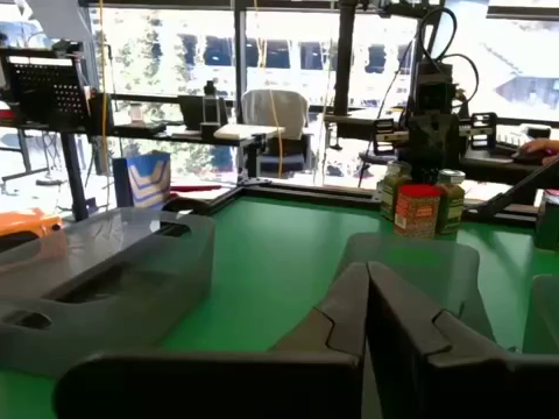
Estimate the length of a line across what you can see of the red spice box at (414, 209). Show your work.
Physical size ≈ 7.0 cm
Endpoints: (396, 207), (436, 213)
Apparent size = sqrt((436 - 396)^2 + (213 - 207)^2) = 40 px
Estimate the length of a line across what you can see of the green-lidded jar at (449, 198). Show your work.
Physical size ≈ 11.2 cm
Endpoints: (448, 233), (451, 171)
Apparent size = sqrt((451 - 448)^2 + (233 - 171)^2) = 62 px
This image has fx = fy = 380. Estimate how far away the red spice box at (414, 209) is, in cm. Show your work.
Distance = focal length * physical size / apparent size = 380 * 7.0 / 40 = 66.5 cm
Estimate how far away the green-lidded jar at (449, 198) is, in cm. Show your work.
Distance = focal length * physical size / apparent size = 380 * 11.2 / 62 = 68.6 cm
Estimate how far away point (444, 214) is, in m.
0.655
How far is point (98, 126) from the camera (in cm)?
217.8
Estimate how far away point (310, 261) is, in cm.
54.4
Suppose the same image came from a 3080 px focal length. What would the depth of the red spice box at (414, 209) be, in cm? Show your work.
Distance = focal length * physical size / apparent size = 3080 * 7.0 / 40 = 539.0 cm
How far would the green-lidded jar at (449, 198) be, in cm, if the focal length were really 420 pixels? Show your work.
Distance = focal length * physical size / apparent size = 420 * 11.2 / 62 = 75.9 cm
